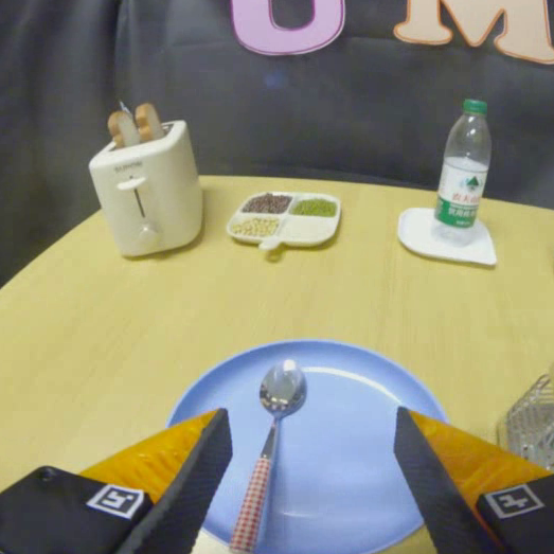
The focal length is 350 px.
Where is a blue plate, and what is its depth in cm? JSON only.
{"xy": [339, 501], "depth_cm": 19.7}
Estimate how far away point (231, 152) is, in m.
0.71
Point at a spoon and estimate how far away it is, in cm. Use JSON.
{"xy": [282, 385], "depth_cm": 27.4}
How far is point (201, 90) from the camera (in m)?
0.61
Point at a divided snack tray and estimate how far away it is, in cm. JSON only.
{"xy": [263, 228], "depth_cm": 47.1}
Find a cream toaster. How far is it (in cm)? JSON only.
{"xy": [145, 180], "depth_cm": 37.4}
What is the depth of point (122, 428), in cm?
24.0
